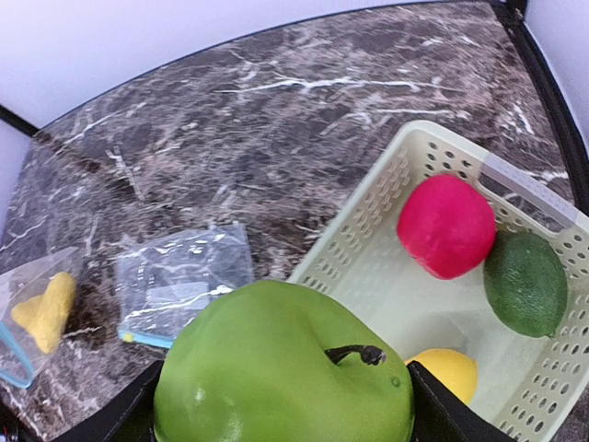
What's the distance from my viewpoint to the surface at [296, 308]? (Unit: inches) Maybe 3.3in.
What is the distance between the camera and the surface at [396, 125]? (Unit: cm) The depth is 31.0cm.
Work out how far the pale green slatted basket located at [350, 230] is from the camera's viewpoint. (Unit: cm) Estimated at 22.5cm.
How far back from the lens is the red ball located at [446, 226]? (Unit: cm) Around 19.4cm.
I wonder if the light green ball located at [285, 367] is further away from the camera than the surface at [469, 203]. no
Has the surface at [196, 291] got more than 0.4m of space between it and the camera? no
